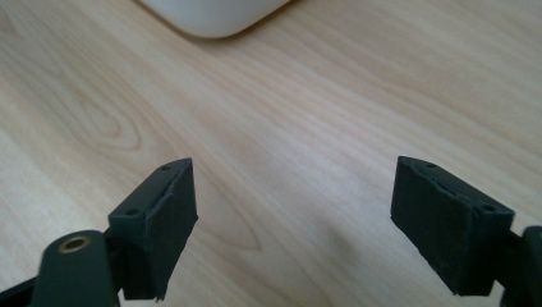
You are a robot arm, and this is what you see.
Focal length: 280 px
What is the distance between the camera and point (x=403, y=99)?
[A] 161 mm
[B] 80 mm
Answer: A
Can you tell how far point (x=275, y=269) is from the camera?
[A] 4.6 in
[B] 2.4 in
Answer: A
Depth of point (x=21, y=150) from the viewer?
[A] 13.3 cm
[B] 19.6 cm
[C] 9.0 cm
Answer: A
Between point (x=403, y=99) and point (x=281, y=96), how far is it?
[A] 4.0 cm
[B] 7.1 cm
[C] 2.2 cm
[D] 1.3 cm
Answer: B
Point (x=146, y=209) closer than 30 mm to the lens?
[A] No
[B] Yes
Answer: A
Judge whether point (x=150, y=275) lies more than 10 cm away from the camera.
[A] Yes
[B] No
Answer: B
